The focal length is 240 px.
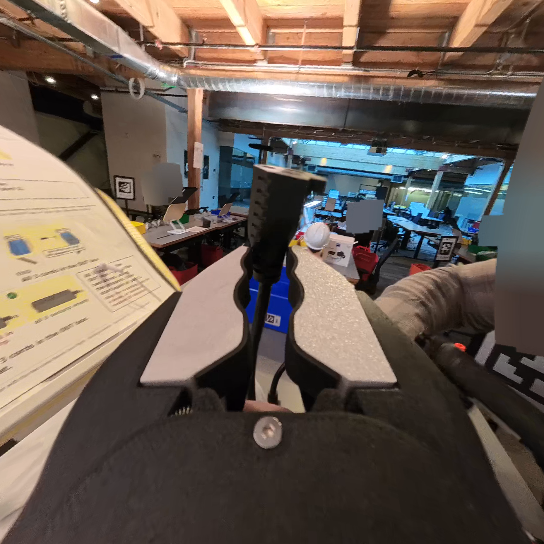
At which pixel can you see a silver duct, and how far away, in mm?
[293, 84], 3263 mm

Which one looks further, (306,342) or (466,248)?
(466,248)

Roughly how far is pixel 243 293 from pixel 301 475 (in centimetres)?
6.4

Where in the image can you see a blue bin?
(271, 300)

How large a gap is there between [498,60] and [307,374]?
4.78 metres

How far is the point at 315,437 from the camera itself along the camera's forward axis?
4.9 centimetres

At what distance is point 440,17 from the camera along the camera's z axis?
2.73 meters

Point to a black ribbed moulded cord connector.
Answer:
[275,212]

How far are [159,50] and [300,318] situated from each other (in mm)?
5239

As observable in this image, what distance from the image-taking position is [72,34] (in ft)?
8.13

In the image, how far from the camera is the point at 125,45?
2.87m

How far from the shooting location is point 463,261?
396.7cm

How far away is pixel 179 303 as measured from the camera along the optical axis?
0.09m

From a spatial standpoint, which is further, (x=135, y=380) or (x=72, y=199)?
(x=72, y=199)

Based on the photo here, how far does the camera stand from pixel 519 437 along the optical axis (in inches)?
6.48

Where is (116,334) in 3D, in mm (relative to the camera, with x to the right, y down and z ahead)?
(-170, 69, 258)

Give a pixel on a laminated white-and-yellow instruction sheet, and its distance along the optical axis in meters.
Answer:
[56, 261], 0.253 meters

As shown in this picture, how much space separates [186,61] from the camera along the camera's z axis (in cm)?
366.5

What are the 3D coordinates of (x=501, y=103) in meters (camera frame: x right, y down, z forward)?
(2.821, -2.063, 2.883)

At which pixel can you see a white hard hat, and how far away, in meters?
(316, 235), 1.884 meters

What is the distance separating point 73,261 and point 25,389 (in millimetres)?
137

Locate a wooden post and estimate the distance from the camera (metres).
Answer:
[194,145], 4.203 metres

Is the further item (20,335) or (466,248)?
(466,248)
